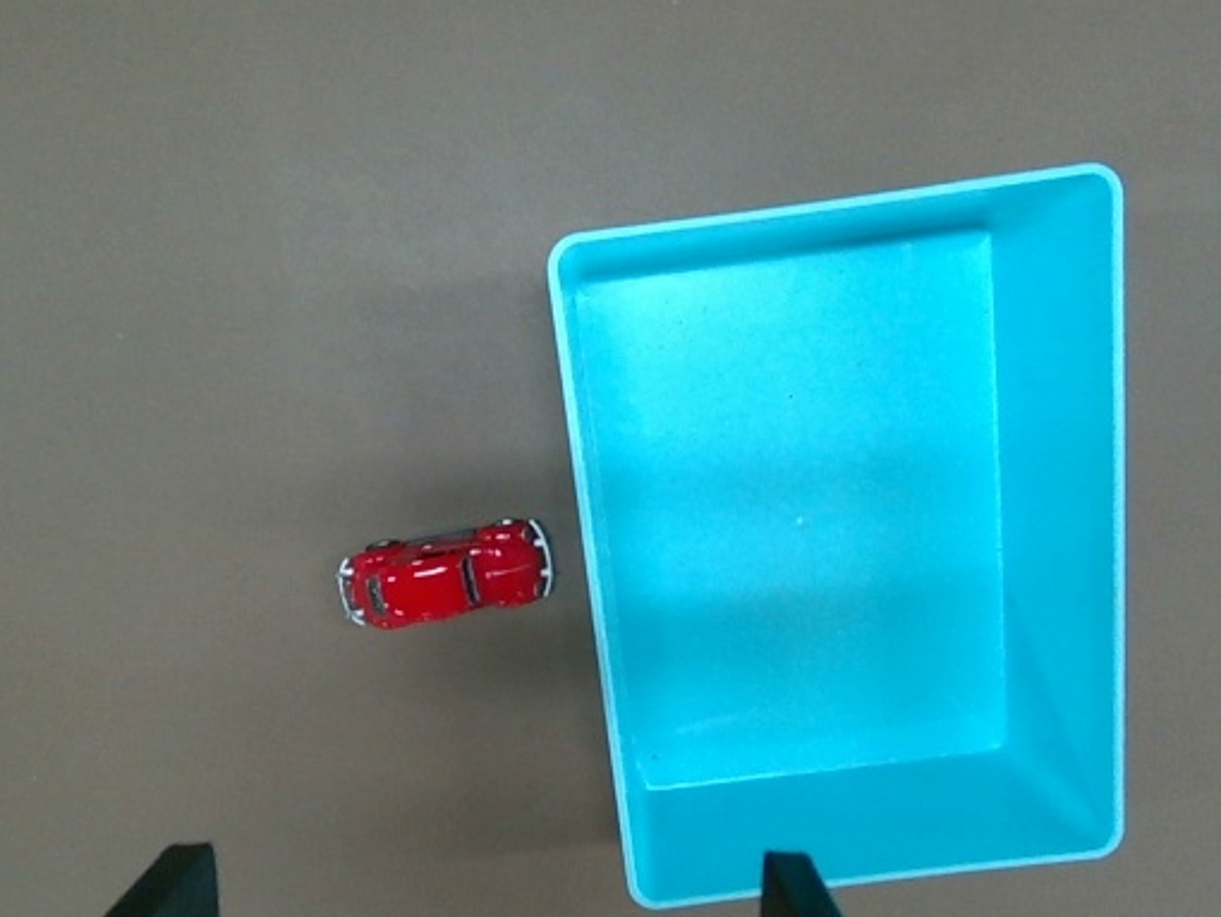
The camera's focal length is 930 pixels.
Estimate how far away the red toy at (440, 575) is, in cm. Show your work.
Real size ≈ 11.5 cm
Edge pixels: (341, 594), (551, 556)
Apparent size = √((551 − 341)² + (594 − 556)²) = 213 px
Depth = focal length × real size ÷ apparent size = 930 × 11.5 ÷ 213 = 50.2 cm
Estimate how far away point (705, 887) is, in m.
0.464
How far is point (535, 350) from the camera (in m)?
0.488
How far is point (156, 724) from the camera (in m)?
0.534
